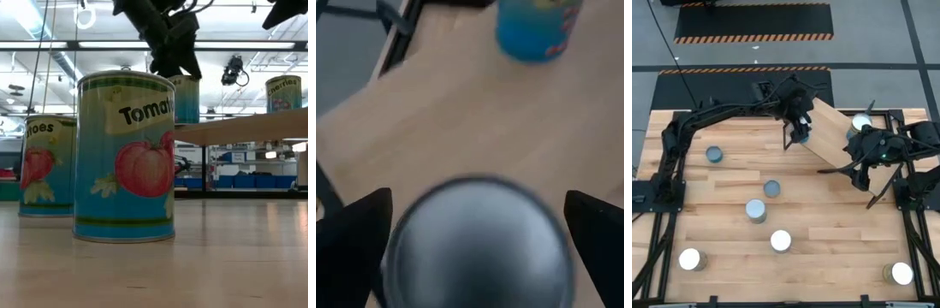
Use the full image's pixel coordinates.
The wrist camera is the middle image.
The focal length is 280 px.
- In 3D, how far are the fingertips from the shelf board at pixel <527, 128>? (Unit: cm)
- Around 11.9 cm, I'd say.
